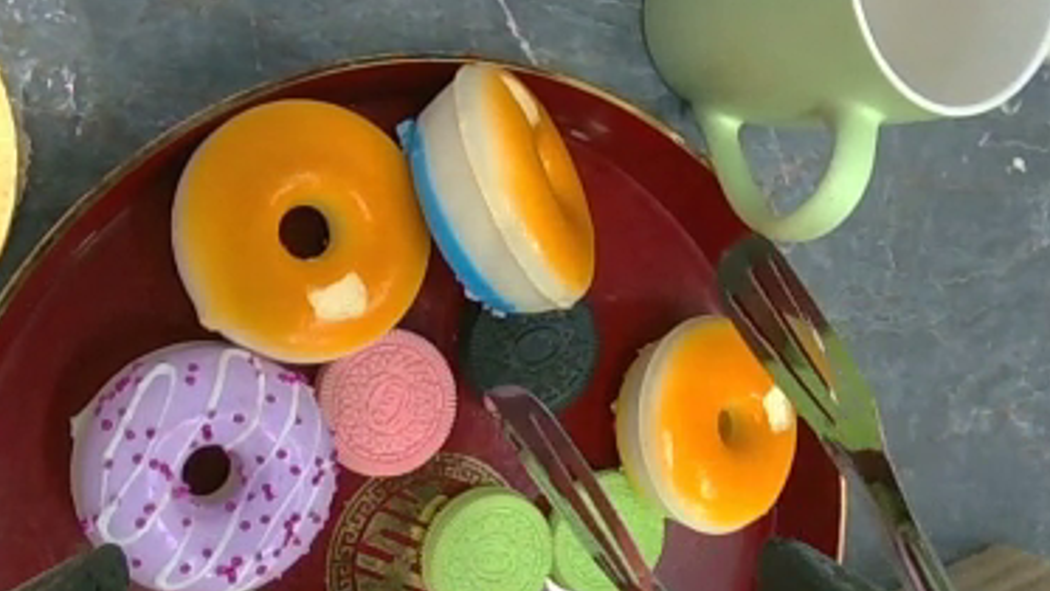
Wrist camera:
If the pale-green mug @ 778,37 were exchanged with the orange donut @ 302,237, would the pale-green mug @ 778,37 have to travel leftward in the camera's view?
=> yes
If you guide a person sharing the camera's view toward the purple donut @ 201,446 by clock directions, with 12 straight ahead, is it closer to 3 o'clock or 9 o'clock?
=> 9 o'clock
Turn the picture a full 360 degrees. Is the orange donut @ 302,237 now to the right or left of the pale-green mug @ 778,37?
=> left
